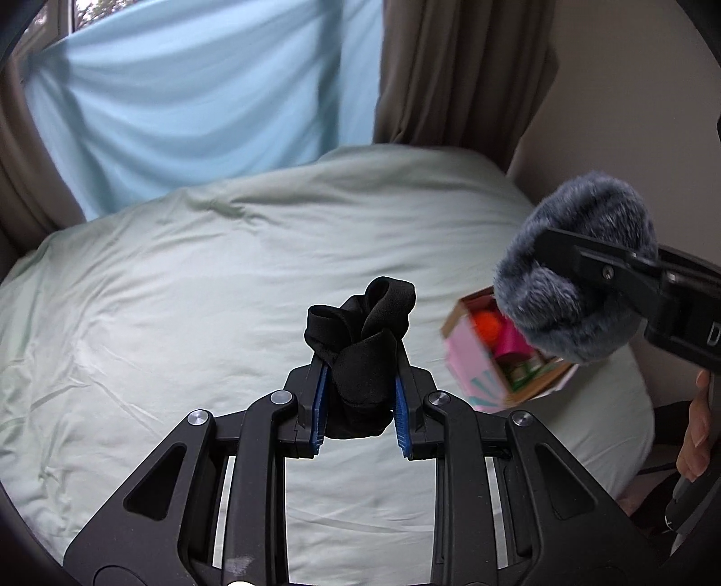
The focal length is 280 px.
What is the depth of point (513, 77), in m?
0.643
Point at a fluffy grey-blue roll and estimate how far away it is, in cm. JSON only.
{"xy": [579, 322], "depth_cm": 8.5}
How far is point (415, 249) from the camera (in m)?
0.551
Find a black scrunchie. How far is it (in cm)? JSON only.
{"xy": [356, 336], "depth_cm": 10.4}
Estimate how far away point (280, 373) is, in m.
0.394
